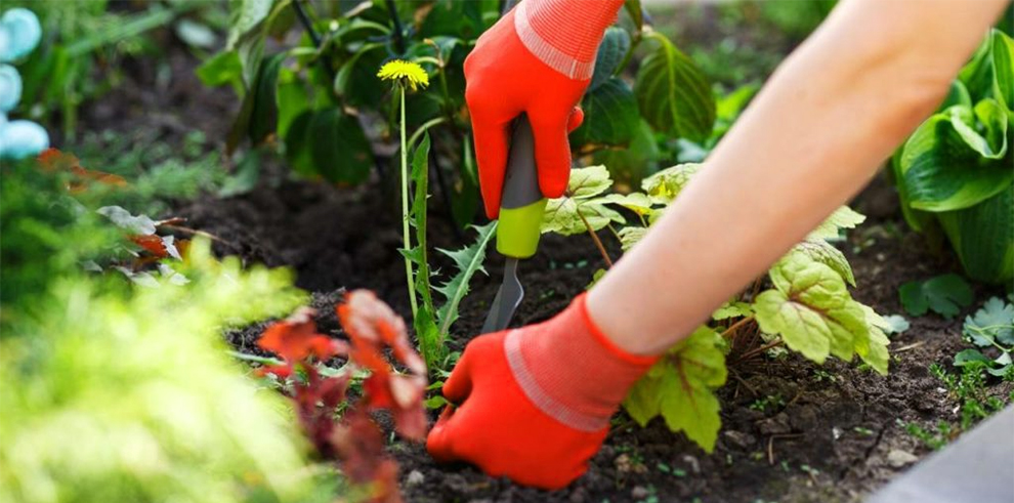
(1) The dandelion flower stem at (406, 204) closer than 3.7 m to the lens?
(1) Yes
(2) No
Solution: 1
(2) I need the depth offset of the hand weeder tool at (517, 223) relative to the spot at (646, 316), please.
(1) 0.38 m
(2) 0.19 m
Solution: 2
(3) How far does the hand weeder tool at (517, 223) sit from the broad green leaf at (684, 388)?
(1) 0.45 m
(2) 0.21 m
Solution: 2
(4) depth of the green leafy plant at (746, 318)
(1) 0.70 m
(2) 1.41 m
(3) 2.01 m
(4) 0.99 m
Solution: 2
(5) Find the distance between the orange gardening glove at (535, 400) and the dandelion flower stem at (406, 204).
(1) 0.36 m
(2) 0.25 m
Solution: 2
